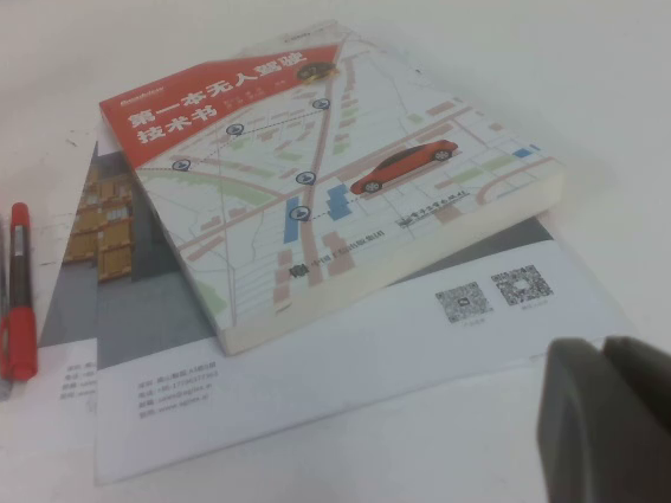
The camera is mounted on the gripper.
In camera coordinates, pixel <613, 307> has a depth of 29.6 cm.
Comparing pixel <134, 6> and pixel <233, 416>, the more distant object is pixel <134, 6>.
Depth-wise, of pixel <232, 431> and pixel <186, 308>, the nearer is pixel <232, 431>.
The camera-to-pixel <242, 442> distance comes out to 27.0 cm.
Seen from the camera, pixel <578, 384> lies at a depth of 9.9 cm.
